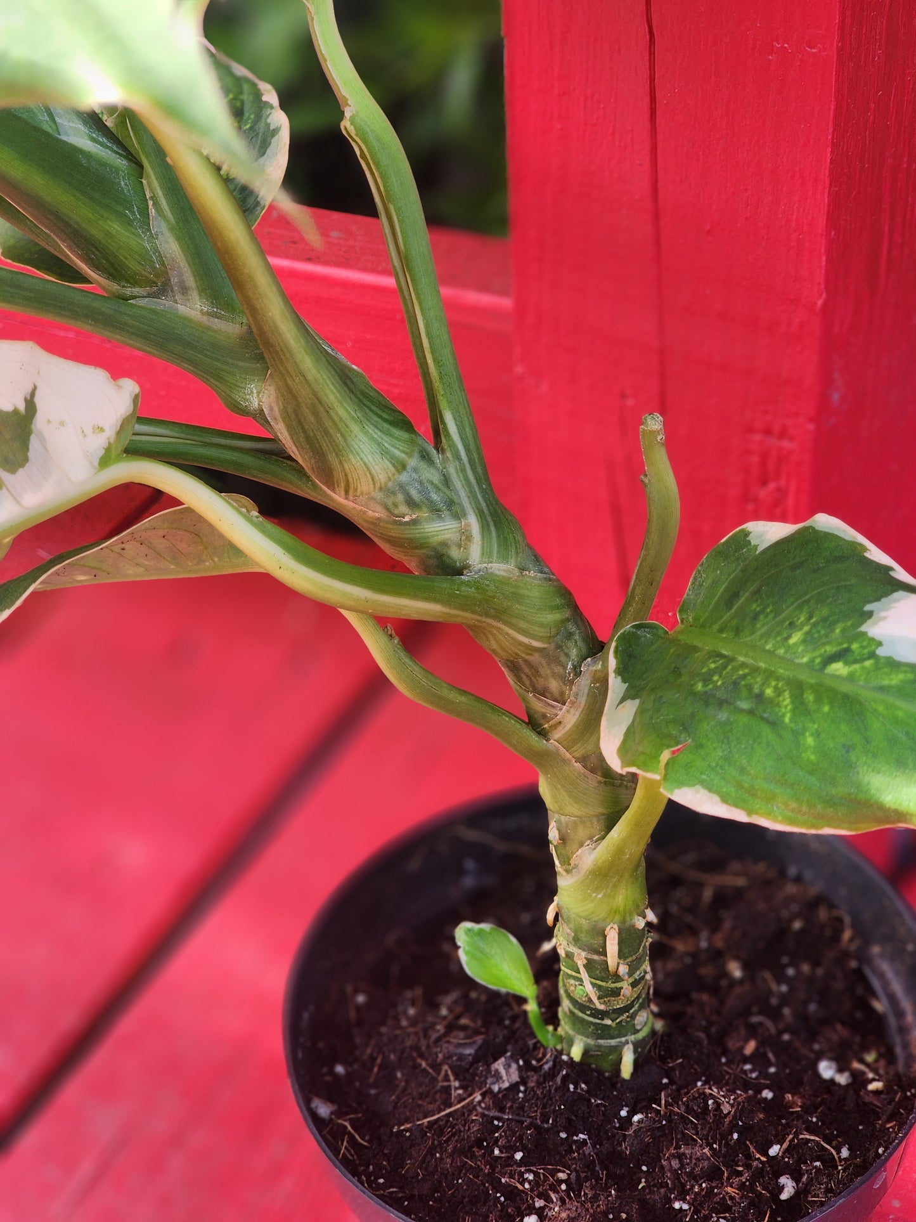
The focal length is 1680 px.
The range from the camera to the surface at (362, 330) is 40 cm.
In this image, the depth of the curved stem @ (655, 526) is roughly 32 cm.
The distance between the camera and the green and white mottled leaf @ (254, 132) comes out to 35 cm.
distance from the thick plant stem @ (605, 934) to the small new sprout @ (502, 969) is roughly 3 cm
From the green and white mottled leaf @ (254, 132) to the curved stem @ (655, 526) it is 12 cm.
